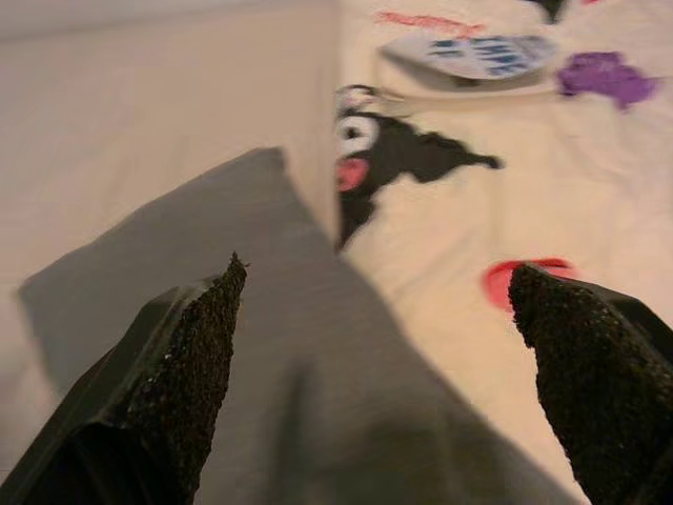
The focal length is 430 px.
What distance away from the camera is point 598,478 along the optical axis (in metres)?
0.073

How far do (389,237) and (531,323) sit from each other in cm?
26.2

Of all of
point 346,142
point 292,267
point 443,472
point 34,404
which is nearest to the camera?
point 443,472

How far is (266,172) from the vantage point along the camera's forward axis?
35.2 cm

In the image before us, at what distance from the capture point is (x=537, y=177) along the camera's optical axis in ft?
1.208

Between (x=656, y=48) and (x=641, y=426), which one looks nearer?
(x=641, y=426)

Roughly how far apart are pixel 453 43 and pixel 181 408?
54.7 cm

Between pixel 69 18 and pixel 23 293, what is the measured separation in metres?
0.721

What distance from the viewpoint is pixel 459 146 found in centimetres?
40.8

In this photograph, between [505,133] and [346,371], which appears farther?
[505,133]

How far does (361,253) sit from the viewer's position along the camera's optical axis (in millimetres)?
360

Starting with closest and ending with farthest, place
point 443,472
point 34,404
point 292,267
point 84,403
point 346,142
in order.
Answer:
point 84,403 < point 443,472 < point 292,267 < point 34,404 < point 346,142

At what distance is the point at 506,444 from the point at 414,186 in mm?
238

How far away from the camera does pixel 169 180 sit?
486mm

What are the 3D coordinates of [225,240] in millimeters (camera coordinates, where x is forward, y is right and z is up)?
(278, -71, 4)

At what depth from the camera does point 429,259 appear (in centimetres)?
33.7

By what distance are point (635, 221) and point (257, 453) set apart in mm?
317

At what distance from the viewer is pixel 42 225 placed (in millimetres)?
462

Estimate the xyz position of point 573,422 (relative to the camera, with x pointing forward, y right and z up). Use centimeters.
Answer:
(8.1, 4.5, -3.3)

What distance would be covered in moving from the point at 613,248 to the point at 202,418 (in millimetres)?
329

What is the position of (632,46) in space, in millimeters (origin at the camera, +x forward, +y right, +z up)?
(467, 326, 219)

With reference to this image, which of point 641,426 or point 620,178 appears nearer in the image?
point 641,426

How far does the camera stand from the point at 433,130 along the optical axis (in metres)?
0.428
